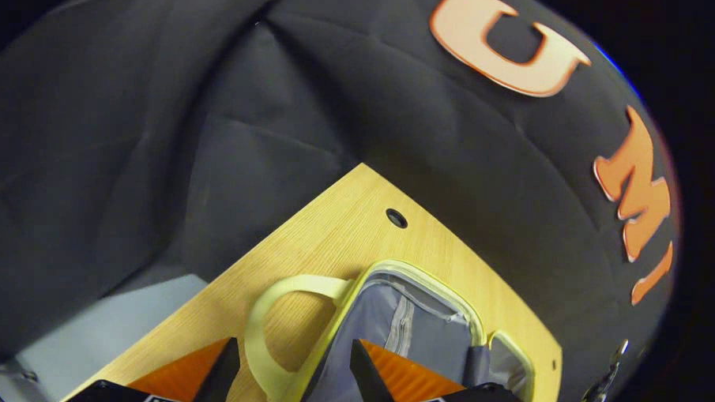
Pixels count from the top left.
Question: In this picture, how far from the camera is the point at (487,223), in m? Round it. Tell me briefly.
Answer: The distance from the camera to the point at (487,223) is 0.62 m.

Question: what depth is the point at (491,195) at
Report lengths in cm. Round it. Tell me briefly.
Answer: From the viewpoint of this photo, the point at (491,195) is 58 cm away.

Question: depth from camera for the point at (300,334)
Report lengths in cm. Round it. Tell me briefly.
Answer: The point at (300,334) lies at roughly 20 cm from the camera.

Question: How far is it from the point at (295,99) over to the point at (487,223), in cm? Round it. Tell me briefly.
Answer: The straight-line distance between the point at (295,99) and the point at (487,223) is 62 cm.

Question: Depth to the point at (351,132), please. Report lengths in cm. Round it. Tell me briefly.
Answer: The point at (351,132) sits 65 cm from the camera.

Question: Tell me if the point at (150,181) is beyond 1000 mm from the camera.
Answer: no

